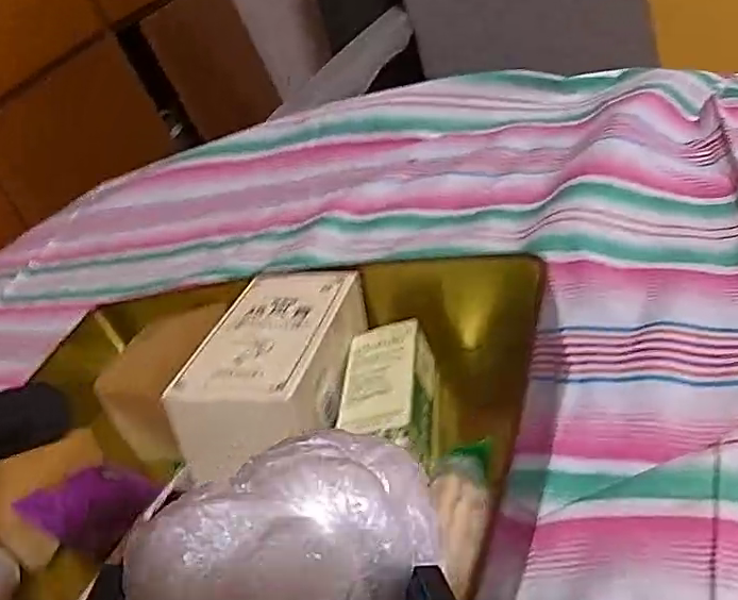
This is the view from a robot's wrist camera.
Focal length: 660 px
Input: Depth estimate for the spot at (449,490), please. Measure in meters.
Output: 0.168m
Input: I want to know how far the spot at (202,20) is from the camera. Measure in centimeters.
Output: 129.3cm
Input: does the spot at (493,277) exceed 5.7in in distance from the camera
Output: Yes
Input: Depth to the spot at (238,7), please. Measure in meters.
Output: 1.405m
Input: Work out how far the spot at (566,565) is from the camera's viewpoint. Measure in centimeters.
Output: 19.2cm
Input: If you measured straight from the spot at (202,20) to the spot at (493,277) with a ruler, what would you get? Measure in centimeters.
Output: 125.0cm
